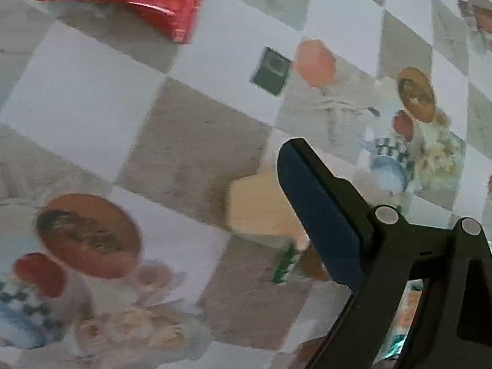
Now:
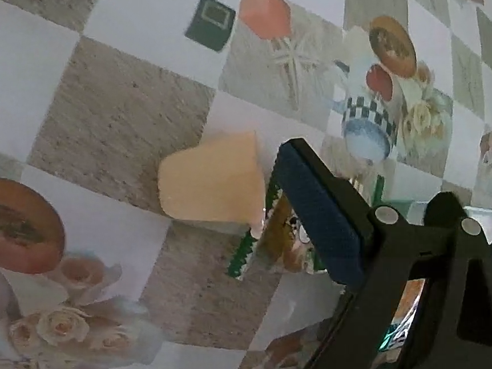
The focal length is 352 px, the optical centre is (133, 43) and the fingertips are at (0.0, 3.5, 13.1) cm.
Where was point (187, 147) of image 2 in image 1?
[248, 175]
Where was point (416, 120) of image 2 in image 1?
[432, 159]
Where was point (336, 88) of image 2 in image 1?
[367, 130]
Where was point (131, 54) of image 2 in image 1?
[207, 95]
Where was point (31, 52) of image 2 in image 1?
[122, 88]
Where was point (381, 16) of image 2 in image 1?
[408, 67]
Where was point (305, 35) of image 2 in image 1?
[345, 84]
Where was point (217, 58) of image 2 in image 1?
[275, 101]
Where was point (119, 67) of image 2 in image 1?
[196, 105]
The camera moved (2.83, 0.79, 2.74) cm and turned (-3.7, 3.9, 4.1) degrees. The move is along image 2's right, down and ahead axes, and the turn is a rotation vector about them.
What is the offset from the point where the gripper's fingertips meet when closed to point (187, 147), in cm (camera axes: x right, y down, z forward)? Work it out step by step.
Match in image 1: (248, 175)
Lens distortion: too large to triangulate
Estimated depth ≈ 14.5 cm
Right of the camera ≈ 2.3 cm
Down from the camera ≈ 4.5 cm
From the fingertips = (right, down, depth) − fingertips = (2.3, 4.5, 14.5) − (0.0, 3.5, 13.1) = (2.3, 1.0, 1.4) cm
Between the fingers? maybe
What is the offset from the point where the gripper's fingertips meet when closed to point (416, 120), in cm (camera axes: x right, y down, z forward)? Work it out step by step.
Match in image 1: (432, 159)
Lens distortion: too large to triangulate
Estimated depth ≈ 16.9 cm
Right of the camera ≈ 18.4 cm
Down from the camera ≈ 5.0 cm
From the fingertips = (right, down, depth) − fingertips = (18.4, 5.0, 16.9) − (0.0, 3.5, 13.1) = (18.4, 1.5, 3.8) cm
Between the fingers? no
